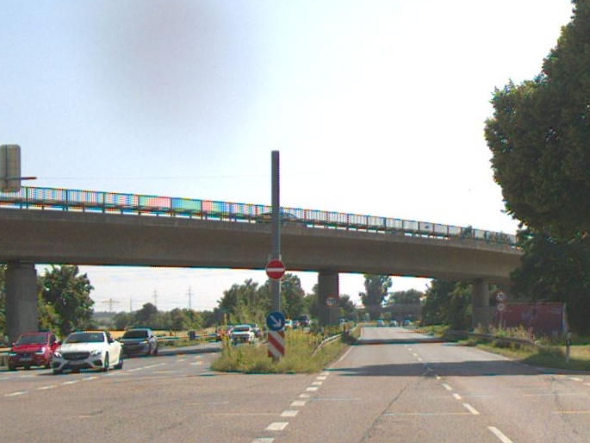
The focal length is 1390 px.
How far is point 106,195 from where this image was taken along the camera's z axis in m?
71.6

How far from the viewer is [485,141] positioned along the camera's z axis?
2107 inches

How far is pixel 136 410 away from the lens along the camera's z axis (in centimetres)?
2516

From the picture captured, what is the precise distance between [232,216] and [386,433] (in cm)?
6017

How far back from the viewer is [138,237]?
77.9 m

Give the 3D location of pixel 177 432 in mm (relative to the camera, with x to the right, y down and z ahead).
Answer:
(-1677, 2865, 19933)

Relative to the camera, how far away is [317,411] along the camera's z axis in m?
24.5

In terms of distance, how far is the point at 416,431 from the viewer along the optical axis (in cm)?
1974

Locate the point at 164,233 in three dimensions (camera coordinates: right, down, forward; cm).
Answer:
(-709, 62, 7763)

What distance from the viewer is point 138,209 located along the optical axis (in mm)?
73135

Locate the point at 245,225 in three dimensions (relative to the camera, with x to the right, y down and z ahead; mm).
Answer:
(-2800, 222, 79991)

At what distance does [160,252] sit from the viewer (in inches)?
3125

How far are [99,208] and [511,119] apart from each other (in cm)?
2756

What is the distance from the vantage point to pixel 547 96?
2036 inches

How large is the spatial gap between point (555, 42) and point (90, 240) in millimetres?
29730
